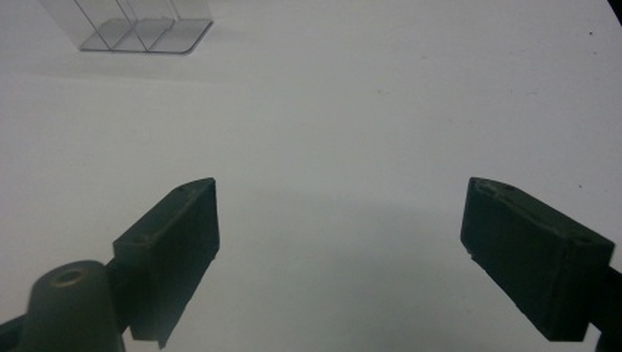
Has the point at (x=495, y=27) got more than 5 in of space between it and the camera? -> Yes.
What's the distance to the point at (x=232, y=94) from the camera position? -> 0.245 m.
